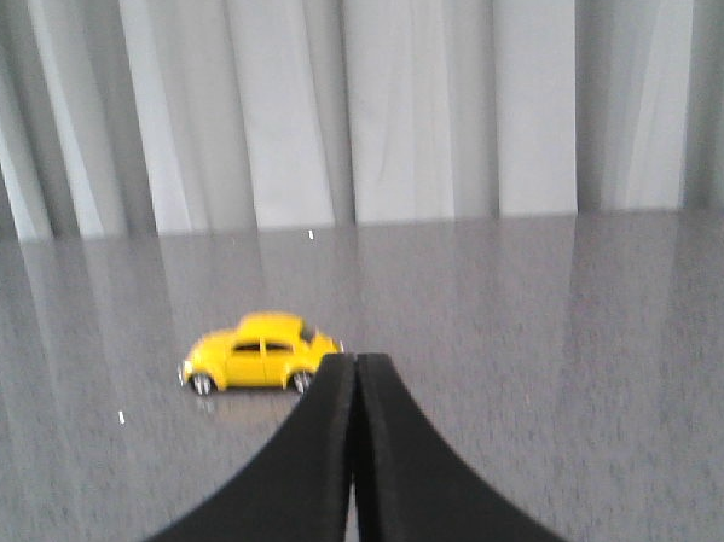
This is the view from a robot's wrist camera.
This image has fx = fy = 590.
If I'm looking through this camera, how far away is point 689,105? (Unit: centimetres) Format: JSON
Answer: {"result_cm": 70.7}
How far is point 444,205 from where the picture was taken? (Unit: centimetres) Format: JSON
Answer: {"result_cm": 75.9}
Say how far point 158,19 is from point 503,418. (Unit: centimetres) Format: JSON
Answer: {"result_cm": 60.6}
